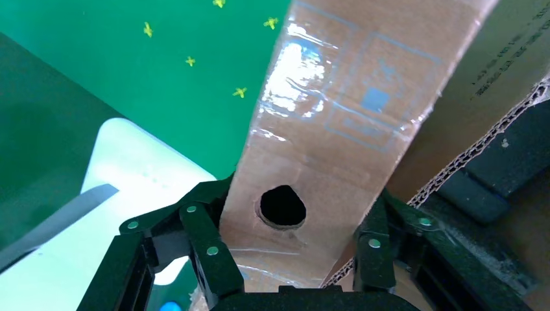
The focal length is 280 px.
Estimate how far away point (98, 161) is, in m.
0.481
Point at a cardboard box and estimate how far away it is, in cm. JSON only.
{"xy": [367, 55], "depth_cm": 8.4}
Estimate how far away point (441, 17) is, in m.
0.078
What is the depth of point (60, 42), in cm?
39.9
